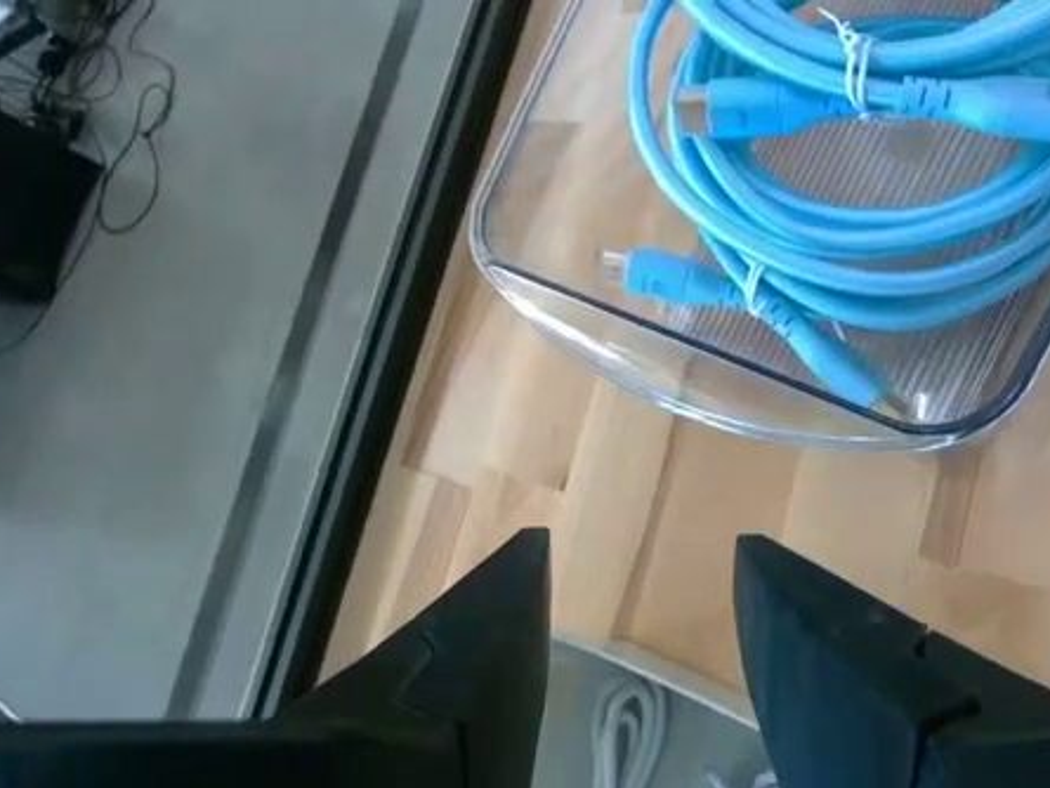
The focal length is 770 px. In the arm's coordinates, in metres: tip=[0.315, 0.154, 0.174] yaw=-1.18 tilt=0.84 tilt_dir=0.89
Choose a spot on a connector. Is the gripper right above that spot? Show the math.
Connector: pixel (737, 107)
Going straight down, the gripper lands at: (848, 653)
Offset right in the picture ≈ 0.003 m
Offset up in the picture ≈ 0.149 m
Picture right, in the arm's axes = (cos(yaw), sin(yaw)) = (cos(-1.18), sin(-1.18)) = (0.381, -0.925)
Picture up, in the arm's axes = (-sin(yaw), cos(yaw)) = (0.925, 0.381)
Move = offset right × picture right + offset up × picture up = 0.003 × (0.381, -0.925) + 0.149 × (0.925, 0.381) = (0.139, 0.054) m
Goal = tip + move = (0.315, 0.154) + (0.139, 0.054) = (0.454, 0.208) m
Distance to move = √(0.139² + 0.054²) = 0.149 m
Lined up (within 0.02 m)? 0.149 ≥ 0.02, so no
